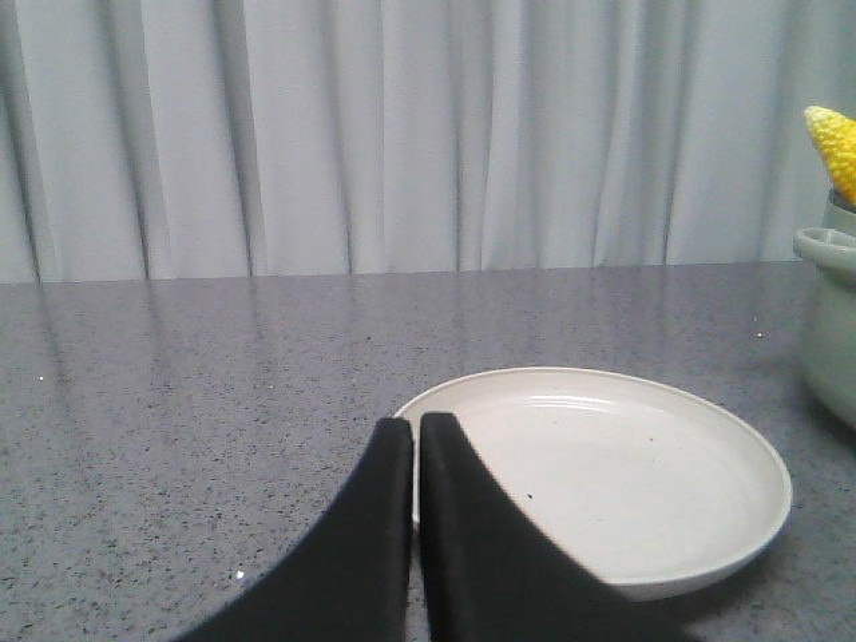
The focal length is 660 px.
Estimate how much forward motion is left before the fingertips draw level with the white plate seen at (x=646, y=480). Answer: About 0.179 metres along the axis.
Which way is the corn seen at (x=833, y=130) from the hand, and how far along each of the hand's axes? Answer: To get to the corn seen at (x=833, y=130): 0.243 metres to the right, 0.017 metres up and 0.280 metres forward.
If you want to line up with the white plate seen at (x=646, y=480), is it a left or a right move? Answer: Right, that's it.
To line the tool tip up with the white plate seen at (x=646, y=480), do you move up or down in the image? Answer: Nudge it down.
